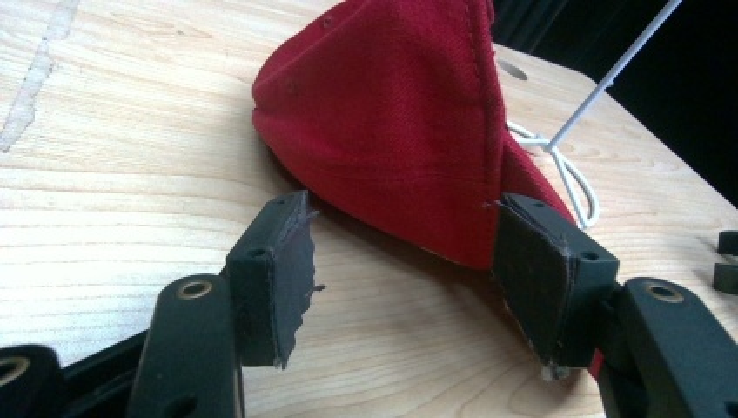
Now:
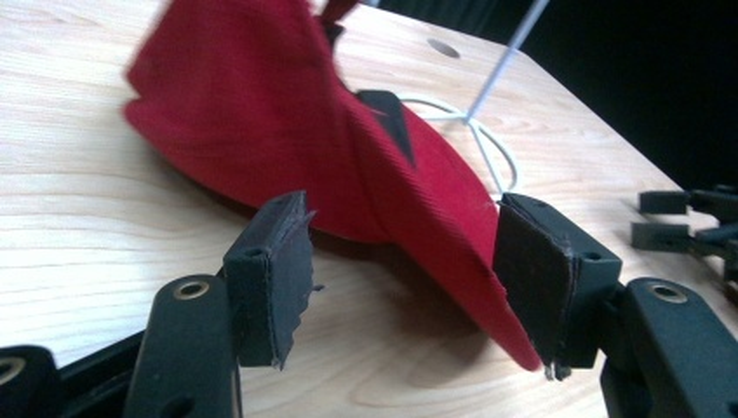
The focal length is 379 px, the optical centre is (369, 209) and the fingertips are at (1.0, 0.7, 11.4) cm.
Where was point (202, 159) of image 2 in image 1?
[342, 179]
